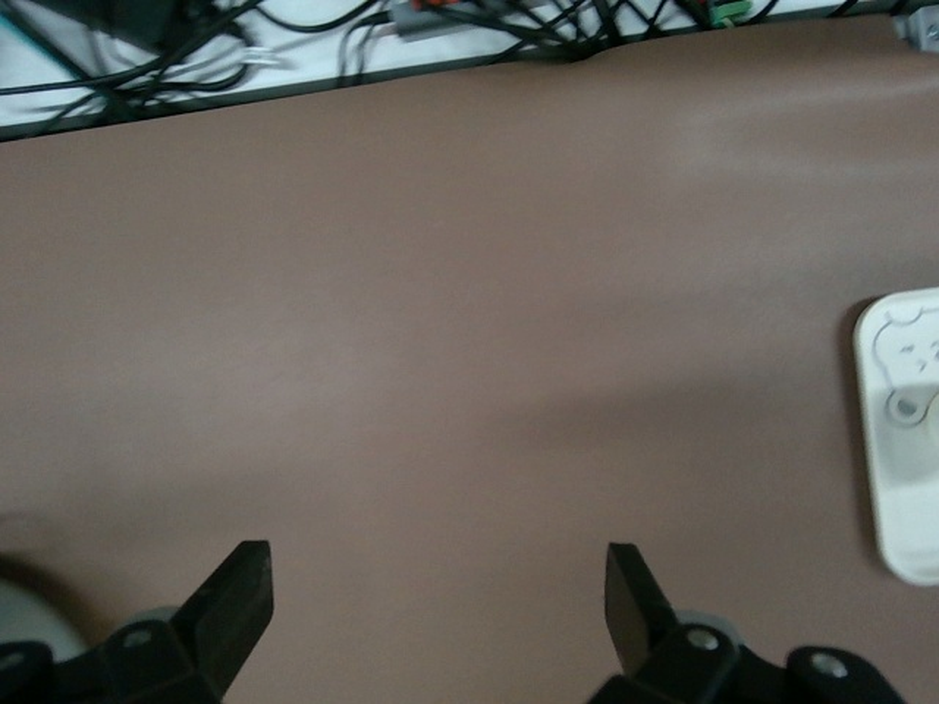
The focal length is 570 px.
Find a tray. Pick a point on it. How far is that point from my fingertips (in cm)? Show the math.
Where the fingertips would meet: pixel (438, 573), depth ≈ 16.4 cm
Tray: pixel (898, 486), depth ≈ 43.4 cm
Ahead = object depth - fingertip depth = 43.4 - 16.4 = 27.0 cm
Right of the fingertips ≈ 33.7 cm
Down from the fingertips ≈ 3.6 cm
Distance = √(ahead² + right² + down²) = √(27.0² + 33.7² + 3.6²) = 43.3 cm
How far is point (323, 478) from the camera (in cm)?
44.2
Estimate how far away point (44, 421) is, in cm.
44.4
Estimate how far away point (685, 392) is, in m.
0.438
